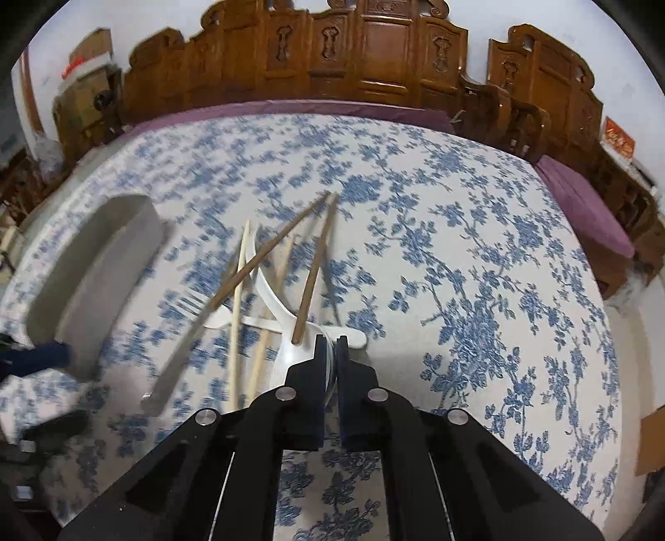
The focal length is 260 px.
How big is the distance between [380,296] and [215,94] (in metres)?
1.423

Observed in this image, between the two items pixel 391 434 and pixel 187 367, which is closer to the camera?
pixel 391 434

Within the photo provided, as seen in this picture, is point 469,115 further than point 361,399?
Yes

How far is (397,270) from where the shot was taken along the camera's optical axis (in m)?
0.220

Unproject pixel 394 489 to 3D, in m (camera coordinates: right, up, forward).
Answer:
(0.015, -0.048, 0.044)

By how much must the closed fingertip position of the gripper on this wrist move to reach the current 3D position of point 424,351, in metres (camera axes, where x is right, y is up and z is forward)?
(0.068, -0.016, 0.047)

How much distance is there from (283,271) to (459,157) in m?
0.365

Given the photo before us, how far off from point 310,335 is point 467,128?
866 mm

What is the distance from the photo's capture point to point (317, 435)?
64 millimetres

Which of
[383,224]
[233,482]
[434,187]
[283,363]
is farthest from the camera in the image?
[434,187]

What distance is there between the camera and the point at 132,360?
165 millimetres

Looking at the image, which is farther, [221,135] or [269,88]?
[269,88]

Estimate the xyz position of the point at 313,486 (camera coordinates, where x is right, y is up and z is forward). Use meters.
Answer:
(-0.011, -0.128, 0.121)

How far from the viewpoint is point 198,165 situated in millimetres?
353

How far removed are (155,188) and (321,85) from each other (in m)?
0.946

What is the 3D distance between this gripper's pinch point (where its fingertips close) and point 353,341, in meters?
0.054

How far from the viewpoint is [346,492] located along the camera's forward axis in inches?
4.67

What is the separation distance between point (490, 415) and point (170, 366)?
9.73 inches

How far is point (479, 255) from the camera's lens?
0.232 meters

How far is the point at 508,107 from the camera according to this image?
1.258 ft

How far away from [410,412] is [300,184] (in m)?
0.288

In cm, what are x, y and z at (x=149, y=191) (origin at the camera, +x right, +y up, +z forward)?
(-29.3, 14.5, 32.0)

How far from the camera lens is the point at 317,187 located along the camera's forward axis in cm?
29.5

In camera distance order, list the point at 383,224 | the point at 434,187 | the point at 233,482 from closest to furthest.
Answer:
the point at 233,482
the point at 383,224
the point at 434,187

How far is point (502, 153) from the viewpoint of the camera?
1.348 ft

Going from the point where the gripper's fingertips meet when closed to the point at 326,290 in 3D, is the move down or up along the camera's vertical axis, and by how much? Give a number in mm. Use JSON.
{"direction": "up", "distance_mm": 29}

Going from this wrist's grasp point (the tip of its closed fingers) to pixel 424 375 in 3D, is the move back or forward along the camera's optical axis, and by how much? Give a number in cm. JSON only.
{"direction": "forward", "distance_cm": 3.6}
